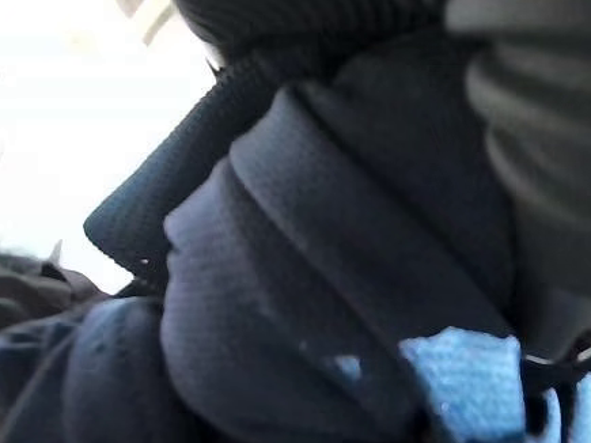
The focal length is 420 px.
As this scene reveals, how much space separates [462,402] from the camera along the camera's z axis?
0.190 feet

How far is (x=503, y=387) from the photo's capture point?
60 millimetres

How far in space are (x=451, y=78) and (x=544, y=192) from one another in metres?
0.03

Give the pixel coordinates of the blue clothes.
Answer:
(315,343)

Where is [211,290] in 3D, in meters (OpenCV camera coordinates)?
(-0.014, 0.011, 0.070)

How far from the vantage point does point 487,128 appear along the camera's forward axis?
0.07 m

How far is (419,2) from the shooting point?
0.242ft

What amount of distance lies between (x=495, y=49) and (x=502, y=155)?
0.01 metres

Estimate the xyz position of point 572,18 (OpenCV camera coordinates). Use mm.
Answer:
(33, -24, 51)

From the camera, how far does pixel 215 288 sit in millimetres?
70

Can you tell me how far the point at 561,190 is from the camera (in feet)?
0.20

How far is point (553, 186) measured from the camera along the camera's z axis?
0.200 feet

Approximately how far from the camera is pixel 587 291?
6.7 cm
